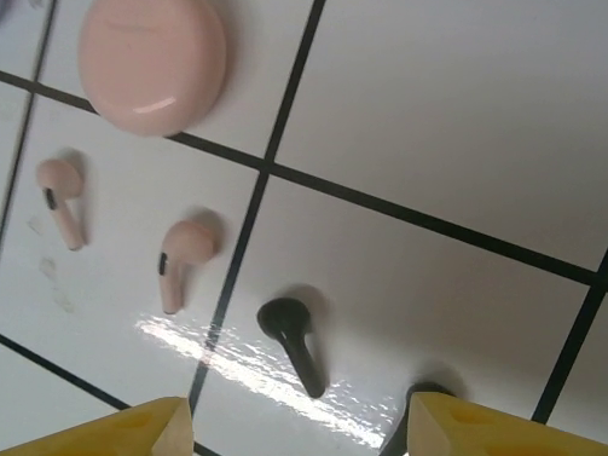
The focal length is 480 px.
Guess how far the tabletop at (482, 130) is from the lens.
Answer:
~5.3 inches
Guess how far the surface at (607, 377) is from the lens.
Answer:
~5.0 inches
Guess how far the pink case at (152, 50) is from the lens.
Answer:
~5.6 inches
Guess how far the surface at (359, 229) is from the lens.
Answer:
~5.7 inches
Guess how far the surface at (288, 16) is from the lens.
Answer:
~5.9 inches
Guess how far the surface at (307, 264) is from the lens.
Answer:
~5.9 inches
